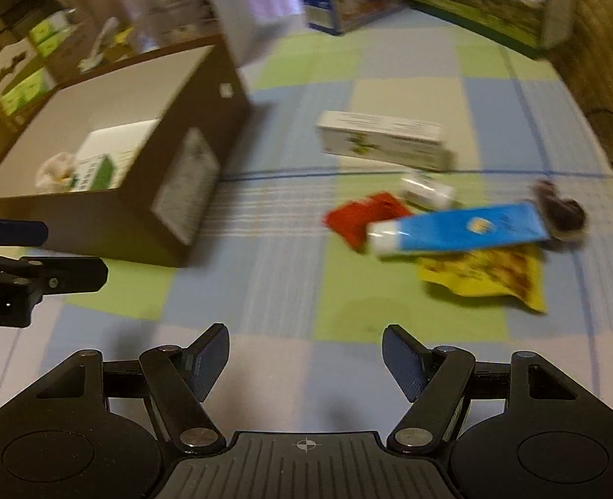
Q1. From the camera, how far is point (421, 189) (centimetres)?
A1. I'd say 30.2 centimetres.

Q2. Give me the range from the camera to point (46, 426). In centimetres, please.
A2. Roughly 5.0 centimetres.

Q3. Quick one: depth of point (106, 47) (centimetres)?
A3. That's 99.9 centimetres.

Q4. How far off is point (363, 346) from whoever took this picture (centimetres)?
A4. Estimated at 26.2 centimetres.

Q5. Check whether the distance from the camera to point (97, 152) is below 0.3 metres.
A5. no

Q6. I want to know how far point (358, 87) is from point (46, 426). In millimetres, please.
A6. That's roughly 475 millimetres.

